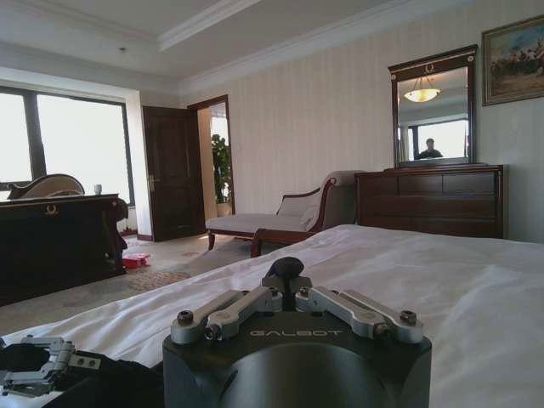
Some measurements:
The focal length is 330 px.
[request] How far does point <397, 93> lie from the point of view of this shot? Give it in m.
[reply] 3.14 metres
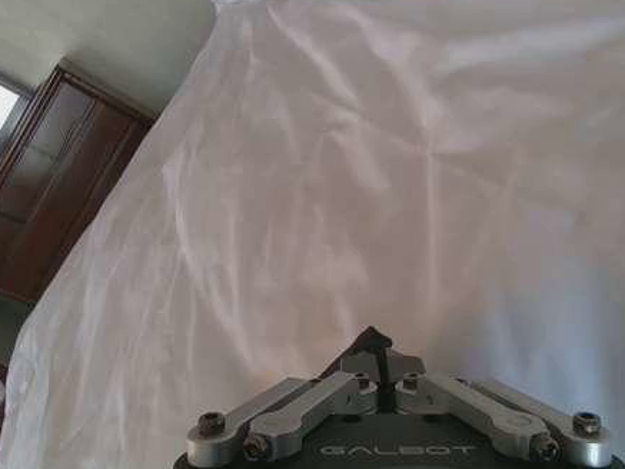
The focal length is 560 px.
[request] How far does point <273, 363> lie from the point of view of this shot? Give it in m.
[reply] 0.45 metres
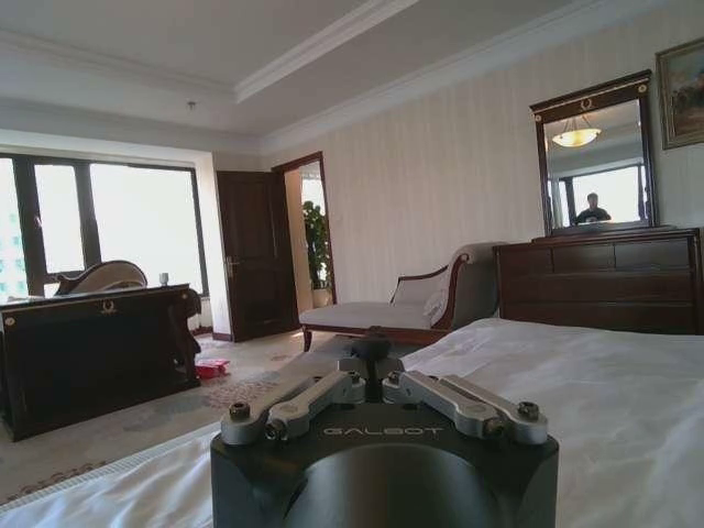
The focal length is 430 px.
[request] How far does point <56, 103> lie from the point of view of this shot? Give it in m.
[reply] 3.66 metres
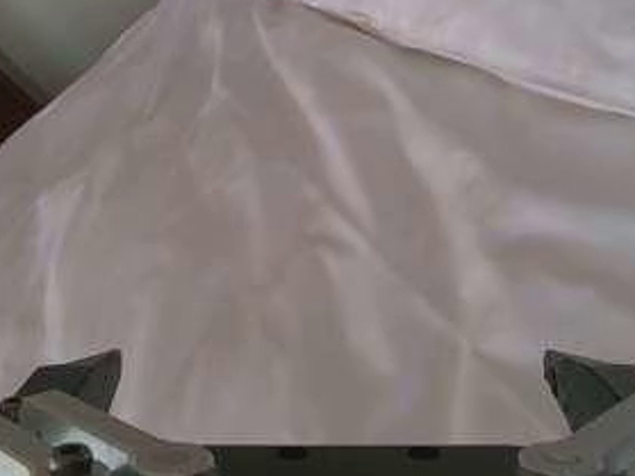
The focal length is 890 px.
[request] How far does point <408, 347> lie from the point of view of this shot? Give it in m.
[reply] 0.48 metres
